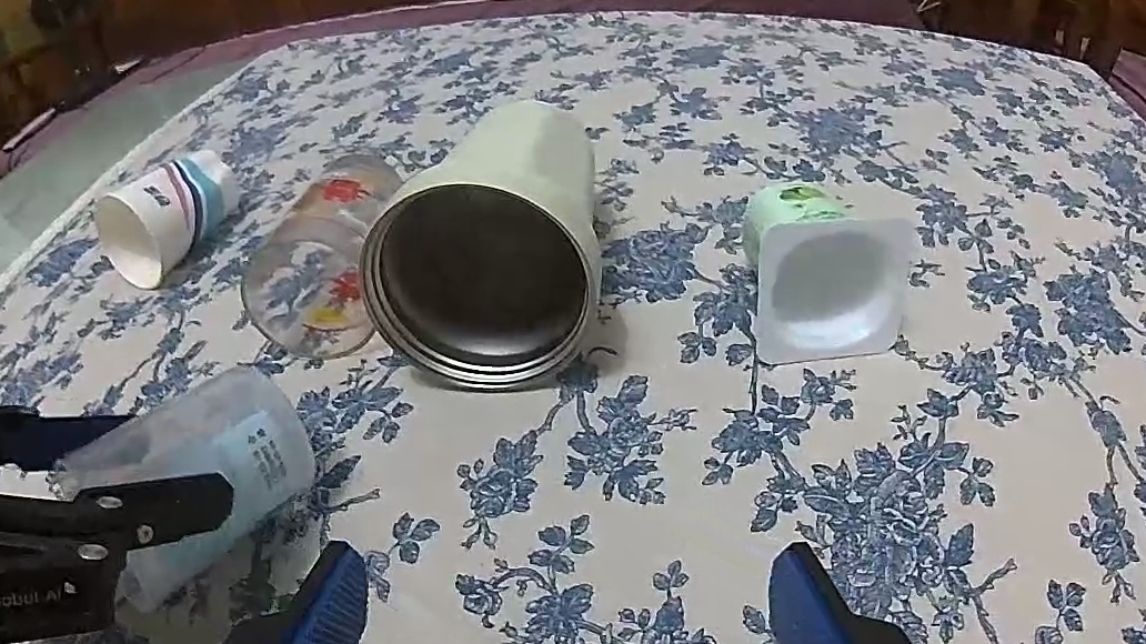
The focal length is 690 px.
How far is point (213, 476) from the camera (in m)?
0.188
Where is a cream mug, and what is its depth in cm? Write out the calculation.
Pixel: (493, 265)
Edges: (360, 258), (598, 239)
Span in the image = sqrt((598 - 360)^2 + (258 - 239)^2) = 239 px
True span: about 8.9 cm
Distance = focal length * true span / span in the image = 690 * 8.9 / 239 = 25.7 cm
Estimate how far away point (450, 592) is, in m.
0.216
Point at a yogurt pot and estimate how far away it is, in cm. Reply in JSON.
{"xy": [821, 277], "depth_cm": 25.0}
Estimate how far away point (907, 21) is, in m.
0.907
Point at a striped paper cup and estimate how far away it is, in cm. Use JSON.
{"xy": [162, 220], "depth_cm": 35.5}
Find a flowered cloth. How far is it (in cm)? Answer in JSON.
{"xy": [959, 521], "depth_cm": 20.7}
